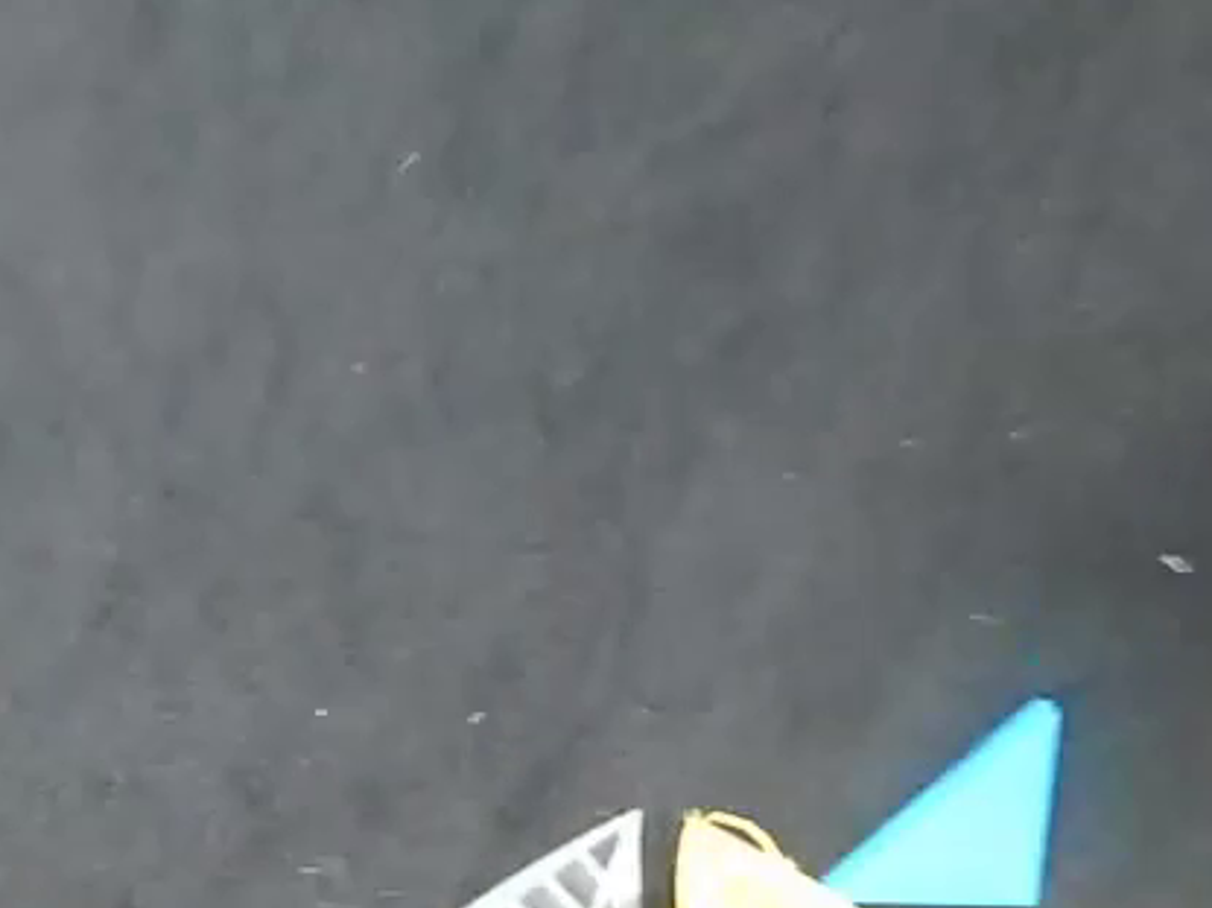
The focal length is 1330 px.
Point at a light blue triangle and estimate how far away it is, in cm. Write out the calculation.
Location: (965, 818)
Edge pixels: (932, 783), (1036, 905)
Apparent span = sqrt((1036 - 932)^2 + (905 - 783)^2) = 160 px
Actual span ≈ 2.6 cm
Depth = focal length * actual span / apparent span = 1330 * 2.6 / 160 = 21.6 cm
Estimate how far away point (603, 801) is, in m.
0.214
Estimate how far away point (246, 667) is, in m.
0.209
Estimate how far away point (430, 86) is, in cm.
18.4
